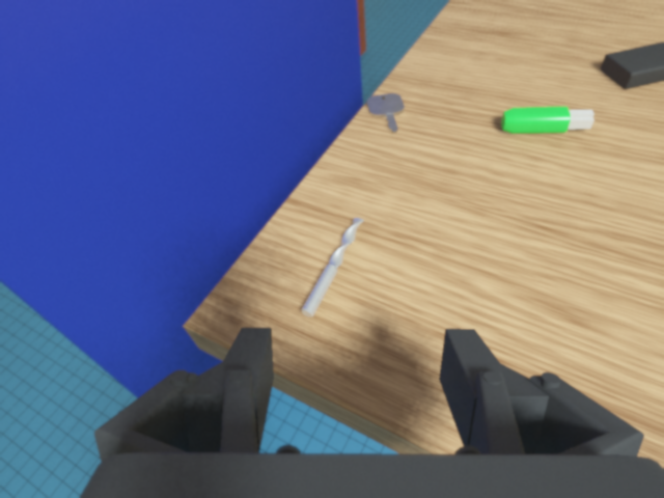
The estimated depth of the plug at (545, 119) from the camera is 11.5in.
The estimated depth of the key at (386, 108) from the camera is 13.2in.
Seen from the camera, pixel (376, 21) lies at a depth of 76.6in.
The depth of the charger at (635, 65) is 12.5in.
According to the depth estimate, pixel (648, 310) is 8.4in from the camera.
